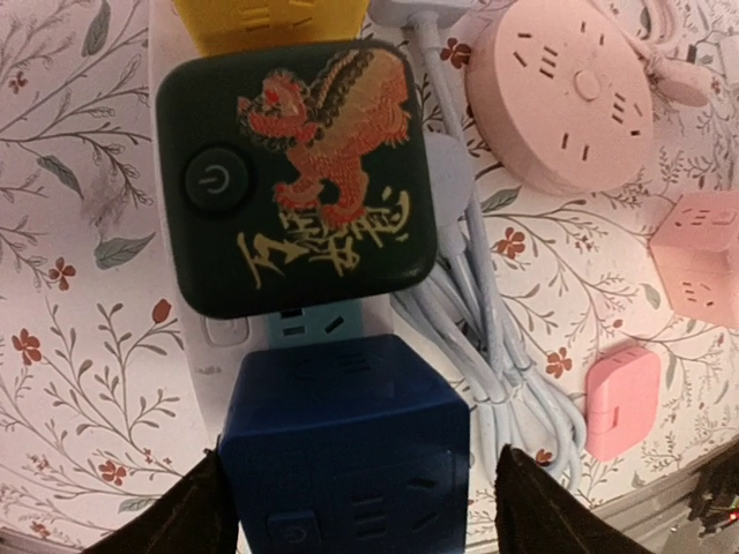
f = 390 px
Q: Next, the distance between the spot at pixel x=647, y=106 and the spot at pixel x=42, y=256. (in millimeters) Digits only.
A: 309
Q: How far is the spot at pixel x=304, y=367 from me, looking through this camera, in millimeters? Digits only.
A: 114
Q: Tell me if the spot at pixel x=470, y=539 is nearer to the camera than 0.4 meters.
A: yes
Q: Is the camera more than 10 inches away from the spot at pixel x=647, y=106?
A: no
